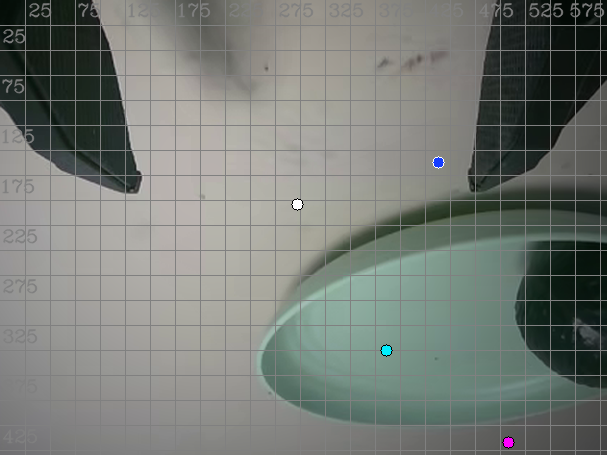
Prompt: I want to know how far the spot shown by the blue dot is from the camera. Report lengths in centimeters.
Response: Around 17.7 cm

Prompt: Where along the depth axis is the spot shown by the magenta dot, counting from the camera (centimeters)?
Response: Around 41.5 cm

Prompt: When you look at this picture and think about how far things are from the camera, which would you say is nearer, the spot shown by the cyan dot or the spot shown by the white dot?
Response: The spot shown by the white dot

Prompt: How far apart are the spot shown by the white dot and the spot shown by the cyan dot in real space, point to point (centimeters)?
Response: Around 10.6 cm

